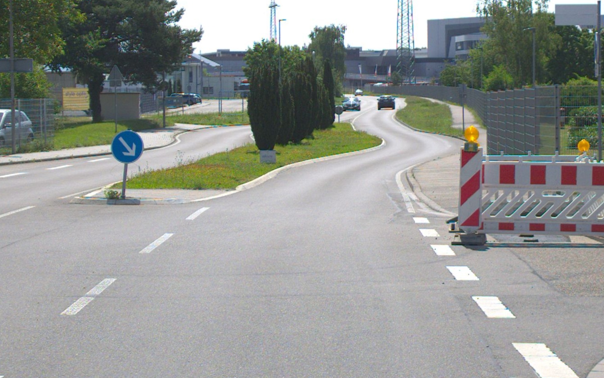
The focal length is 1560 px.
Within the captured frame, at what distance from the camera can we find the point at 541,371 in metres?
9.94

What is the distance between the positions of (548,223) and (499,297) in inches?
263

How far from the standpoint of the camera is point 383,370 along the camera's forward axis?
1008cm

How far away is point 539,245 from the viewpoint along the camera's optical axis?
2025 centimetres

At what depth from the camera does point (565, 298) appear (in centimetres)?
1399

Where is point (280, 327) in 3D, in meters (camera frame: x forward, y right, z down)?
(12.05, -0.16, 1.05)

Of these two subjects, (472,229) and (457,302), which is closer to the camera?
(457,302)

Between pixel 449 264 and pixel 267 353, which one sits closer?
pixel 267 353

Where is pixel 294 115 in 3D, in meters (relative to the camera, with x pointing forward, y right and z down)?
(55.36, -0.25, -2.58)

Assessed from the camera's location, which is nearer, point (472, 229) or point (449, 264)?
point (449, 264)

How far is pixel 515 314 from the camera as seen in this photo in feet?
42.4

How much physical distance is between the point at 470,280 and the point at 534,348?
15.0ft

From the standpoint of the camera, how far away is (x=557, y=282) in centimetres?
1553

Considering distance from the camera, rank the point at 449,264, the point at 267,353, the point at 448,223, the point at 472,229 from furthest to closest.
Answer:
the point at 448,223, the point at 472,229, the point at 449,264, the point at 267,353

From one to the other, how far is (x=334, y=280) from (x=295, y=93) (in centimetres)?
4673

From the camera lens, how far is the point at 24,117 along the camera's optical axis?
5660cm

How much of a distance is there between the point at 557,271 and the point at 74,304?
18.3ft

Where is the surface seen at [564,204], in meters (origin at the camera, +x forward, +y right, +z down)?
(24.69, 4.15, 0.24)

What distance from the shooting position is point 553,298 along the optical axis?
14050 mm

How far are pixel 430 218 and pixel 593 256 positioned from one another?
6.71 metres

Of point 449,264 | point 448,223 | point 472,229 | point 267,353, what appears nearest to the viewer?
point 267,353

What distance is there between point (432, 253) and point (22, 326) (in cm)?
767

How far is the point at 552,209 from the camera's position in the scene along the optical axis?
24.6 metres
